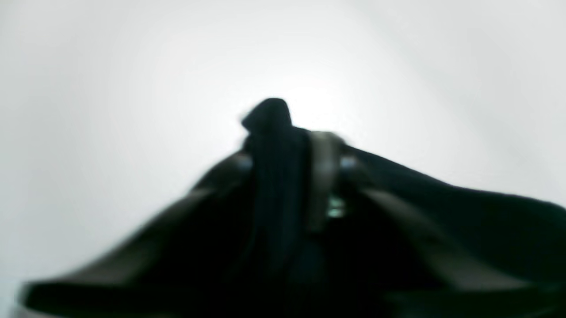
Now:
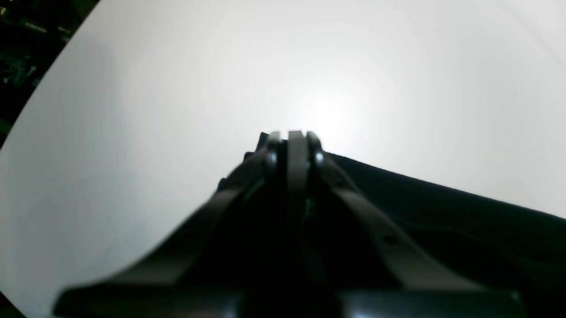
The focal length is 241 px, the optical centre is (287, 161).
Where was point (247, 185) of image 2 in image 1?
on the gripper
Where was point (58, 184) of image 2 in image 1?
out of view
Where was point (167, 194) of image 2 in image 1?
out of view
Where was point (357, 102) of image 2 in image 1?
out of view
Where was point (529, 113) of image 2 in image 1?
out of view
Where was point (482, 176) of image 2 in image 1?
out of view
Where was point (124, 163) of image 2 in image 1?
out of view
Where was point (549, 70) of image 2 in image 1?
out of view
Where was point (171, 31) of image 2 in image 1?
out of view
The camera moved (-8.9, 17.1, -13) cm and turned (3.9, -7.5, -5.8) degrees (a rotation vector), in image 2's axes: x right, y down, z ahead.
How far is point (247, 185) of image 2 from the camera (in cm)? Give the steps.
Same point in image 1: it moves with the camera, so can't triangulate
Estimated depth: about 8.7 cm
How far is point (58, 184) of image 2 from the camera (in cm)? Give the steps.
Same point in image 1: out of view, so can't triangulate
Estimated depth: about 19.6 cm
